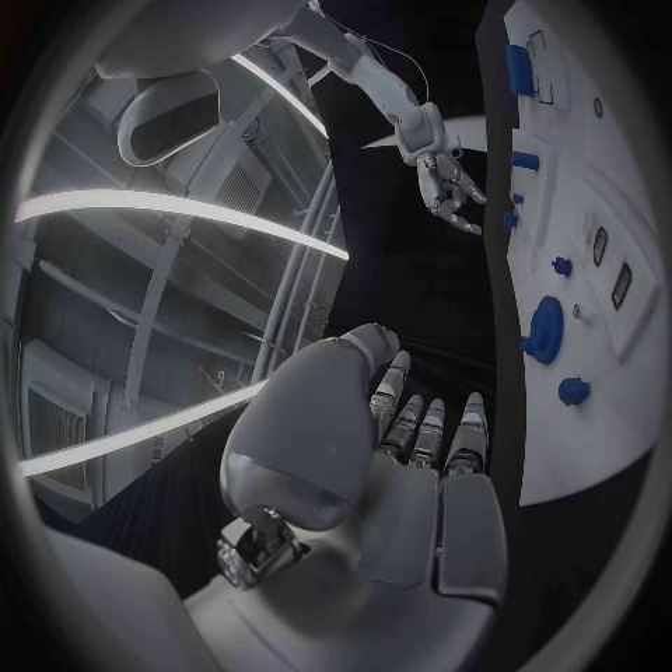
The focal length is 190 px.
Say whether the point at [219, 212] sits closer to the lens than the point at [237, 154] does. Yes or no? yes
From this vantage point, how far off is the point at [408, 178]? Report lengths in cm. 116.2
From where this photo was taken, how far away is the point at [472, 363]? Report lengths in cm. 93.0
Which sits closer to the camera, the point at [434, 378] or the point at [367, 144], in this frame? point at [434, 378]
